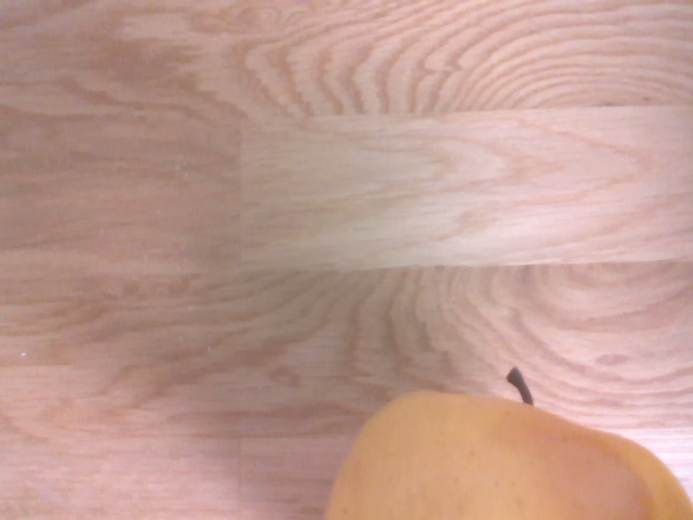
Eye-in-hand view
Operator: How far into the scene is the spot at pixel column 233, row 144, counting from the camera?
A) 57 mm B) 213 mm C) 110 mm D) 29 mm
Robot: B
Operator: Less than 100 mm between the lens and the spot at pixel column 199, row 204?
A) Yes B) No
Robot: B
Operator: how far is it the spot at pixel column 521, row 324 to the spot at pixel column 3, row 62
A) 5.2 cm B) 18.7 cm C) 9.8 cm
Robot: B
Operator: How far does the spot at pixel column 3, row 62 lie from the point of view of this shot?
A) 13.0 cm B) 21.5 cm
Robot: B
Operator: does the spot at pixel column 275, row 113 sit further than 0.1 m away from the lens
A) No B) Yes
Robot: B
